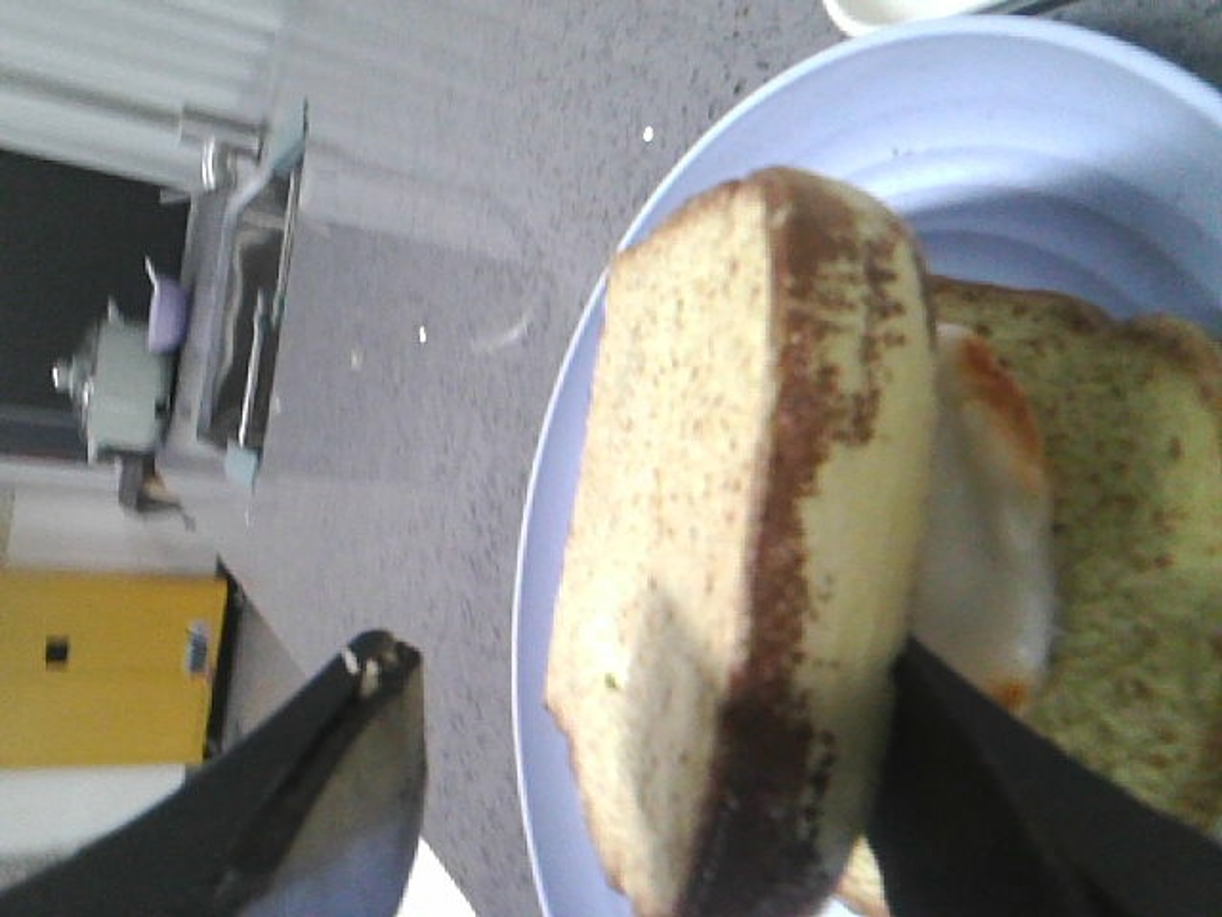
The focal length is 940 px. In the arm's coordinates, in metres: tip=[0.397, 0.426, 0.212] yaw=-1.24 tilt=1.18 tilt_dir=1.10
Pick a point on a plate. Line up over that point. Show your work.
Plate: at (1045, 151)
Spot straight below the gripper: (647, 695)
Offset right in the image ≈ 0.024 m
Offset up in the image ≈ 0.091 m
Image right, in the arm's axes = (cos(yaw), sin(yaw)) = (cos(-1.24), sin(-1.24)) = (0.325, -0.946)
Image up, in the arm's axes = (-sin(yaw), cos(yaw)) = (0.946, 0.325)
Move = offset right · image right + offset up · image up = 0.024 · (0.325, -0.946) + 0.091 · (0.946, 0.325) = (0.094, 0.007) m
Target = tip + move = (0.397, 0.426) + (0.094, 0.007) = (0.491, 0.433) m
Distance to move = √(0.094² + 0.007²) = 0.094 m
Lined up before moving (within 0.02 m)? 0.094 ≥ 0.02, so no
